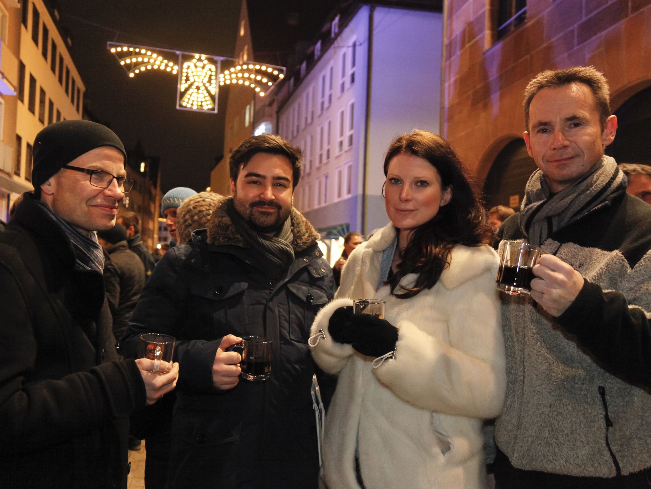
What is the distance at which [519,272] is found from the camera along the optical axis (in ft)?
6.16

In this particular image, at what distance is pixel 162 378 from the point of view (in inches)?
76.4

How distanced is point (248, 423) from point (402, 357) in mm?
848

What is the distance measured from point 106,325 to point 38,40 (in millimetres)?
24603

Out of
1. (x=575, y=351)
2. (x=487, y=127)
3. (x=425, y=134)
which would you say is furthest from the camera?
(x=487, y=127)

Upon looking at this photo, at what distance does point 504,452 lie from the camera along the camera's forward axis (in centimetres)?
218

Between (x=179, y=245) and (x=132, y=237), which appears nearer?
(x=179, y=245)

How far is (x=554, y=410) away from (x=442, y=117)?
31.3ft

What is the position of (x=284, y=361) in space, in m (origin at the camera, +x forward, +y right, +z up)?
(2.55, -0.20, -0.57)

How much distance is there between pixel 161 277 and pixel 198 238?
0.97 feet

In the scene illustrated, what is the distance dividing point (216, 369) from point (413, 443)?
879 mm

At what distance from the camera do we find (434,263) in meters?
2.32

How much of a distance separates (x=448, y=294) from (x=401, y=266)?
0.36 m

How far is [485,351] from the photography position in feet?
6.93

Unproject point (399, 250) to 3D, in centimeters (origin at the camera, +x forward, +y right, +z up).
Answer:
(269, 38, -3)

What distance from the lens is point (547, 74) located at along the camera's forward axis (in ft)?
7.50

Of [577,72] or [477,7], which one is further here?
[477,7]

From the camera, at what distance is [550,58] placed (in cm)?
773

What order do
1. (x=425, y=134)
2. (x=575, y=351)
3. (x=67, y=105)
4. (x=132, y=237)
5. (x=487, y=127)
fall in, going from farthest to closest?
(x=67, y=105) → (x=487, y=127) → (x=132, y=237) → (x=425, y=134) → (x=575, y=351)

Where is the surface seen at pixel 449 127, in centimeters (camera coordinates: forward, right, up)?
(1071, 253, 239)

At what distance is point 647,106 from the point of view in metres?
6.21

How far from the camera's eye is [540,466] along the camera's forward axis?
79.7 inches

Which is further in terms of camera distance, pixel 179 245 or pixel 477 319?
pixel 179 245
